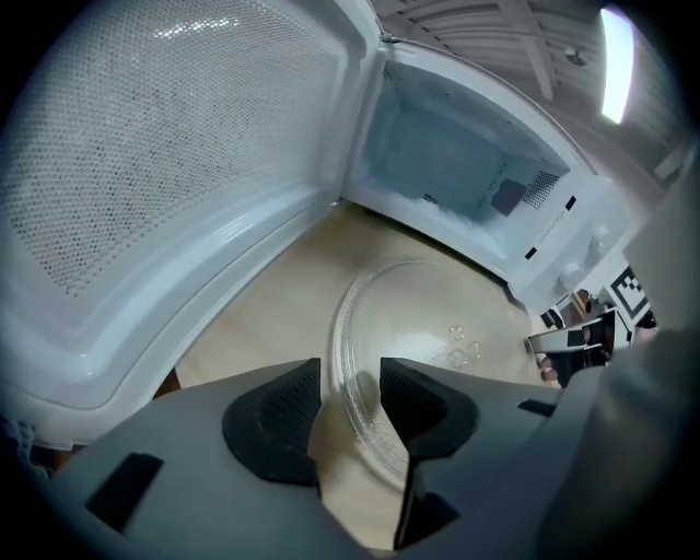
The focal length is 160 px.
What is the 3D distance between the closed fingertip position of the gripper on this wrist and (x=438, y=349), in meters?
0.08

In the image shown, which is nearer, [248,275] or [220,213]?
[220,213]

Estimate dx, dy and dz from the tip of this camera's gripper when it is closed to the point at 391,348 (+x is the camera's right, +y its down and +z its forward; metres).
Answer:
(0.025, 0.003, 0.019)

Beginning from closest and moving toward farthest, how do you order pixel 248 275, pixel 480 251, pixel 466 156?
pixel 248 275 → pixel 480 251 → pixel 466 156

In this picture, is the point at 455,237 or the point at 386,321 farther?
the point at 455,237

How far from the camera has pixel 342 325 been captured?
133mm

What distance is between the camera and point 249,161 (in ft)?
0.27

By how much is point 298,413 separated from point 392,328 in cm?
10.0

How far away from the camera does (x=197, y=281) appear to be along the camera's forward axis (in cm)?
7.5

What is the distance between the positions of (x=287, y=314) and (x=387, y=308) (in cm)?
9.1

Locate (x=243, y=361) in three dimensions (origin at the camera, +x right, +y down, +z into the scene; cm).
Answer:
(-7.3, 5.5, 9.4)

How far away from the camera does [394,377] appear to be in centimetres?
8.1

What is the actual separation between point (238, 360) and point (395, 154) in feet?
1.62

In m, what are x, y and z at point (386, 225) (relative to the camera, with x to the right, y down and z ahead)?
(0.058, -0.088, 0.255)

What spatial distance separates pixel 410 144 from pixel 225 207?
0.44 metres

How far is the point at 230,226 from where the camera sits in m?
0.09

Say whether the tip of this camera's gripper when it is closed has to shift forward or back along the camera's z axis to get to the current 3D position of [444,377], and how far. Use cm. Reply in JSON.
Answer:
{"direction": "back", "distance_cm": 4.8}

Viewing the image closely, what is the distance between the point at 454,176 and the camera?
32.9 centimetres

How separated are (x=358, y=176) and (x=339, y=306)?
0.20 meters

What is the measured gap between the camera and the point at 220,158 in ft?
0.21

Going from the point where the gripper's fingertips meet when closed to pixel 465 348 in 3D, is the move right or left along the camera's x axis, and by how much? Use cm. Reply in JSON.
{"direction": "right", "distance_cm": 11.1}

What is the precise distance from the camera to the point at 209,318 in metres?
0.09

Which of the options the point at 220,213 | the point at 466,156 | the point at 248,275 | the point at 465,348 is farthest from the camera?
the point at 466,156

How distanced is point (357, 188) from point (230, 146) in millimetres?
193

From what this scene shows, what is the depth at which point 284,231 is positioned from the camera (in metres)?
0.15

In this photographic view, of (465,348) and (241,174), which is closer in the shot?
(241,174)

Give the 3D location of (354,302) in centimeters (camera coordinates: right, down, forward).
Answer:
(0.4, 2.0, 15.0)
